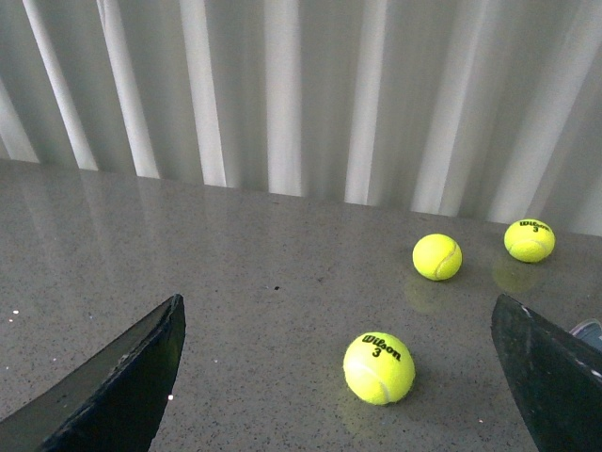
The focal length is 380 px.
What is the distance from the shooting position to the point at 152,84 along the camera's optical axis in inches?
27.70

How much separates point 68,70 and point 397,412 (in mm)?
811

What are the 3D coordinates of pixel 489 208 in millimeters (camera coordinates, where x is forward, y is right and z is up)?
(698, 353, 43)

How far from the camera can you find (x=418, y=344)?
44.3 centimetres

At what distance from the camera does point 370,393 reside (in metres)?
0.35

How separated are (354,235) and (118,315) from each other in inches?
15.00

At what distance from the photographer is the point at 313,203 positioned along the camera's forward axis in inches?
29.32

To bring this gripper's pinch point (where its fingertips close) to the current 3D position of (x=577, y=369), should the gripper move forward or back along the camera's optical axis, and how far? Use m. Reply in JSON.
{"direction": "back", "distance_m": 0.029}

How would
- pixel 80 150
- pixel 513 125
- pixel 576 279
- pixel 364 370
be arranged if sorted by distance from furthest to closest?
pixel 80 150 → pixel 513 125 → pixel 576 279 → pixel 364 370

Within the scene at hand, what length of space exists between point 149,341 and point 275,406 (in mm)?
325

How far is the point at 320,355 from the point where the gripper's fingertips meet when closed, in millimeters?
342

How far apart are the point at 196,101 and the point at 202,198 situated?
183mm

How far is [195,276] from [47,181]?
0.49 m

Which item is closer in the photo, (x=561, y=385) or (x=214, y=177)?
(x=561, y=385)

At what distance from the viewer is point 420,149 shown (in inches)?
26.16

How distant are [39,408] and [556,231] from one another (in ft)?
2.66

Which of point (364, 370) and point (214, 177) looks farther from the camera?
point (214, 177)

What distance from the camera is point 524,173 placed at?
64.5 centimetres

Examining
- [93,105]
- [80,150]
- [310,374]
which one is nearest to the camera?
[310,374]

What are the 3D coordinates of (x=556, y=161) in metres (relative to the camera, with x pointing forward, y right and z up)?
(0.624, 0.429, 0.118)

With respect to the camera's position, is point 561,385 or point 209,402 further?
point 209,402

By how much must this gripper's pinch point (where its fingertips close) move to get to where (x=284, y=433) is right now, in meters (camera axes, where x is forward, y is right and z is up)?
(0.243, -0.024, -0.165)

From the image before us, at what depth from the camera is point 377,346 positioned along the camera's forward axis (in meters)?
0.36

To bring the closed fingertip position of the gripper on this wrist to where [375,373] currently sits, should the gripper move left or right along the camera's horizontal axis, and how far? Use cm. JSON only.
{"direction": "right", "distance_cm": 6.1}

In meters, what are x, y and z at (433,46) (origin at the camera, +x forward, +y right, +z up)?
(0.574, 0.204, 0.285)

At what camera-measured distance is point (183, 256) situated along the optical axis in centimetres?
57.6

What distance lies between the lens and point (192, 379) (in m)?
0.39
